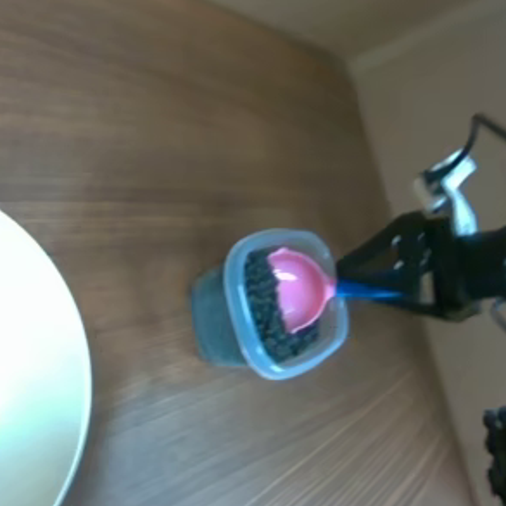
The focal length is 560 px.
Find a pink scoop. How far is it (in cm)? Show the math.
Pixel: (306, 285)
Opposite edges: (296, 252), (313, 321)
Span in pixels = sqrt((313 - 296)^2 + (321 - 252)^2) = 71 px
True span ≈ 6.4 cm
Depth = focal length * true span / span in pixels = 560 * 6.4 / 71 = 50.5 cm
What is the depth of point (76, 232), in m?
0.41
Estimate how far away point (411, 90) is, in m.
0.87
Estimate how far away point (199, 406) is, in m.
0.46
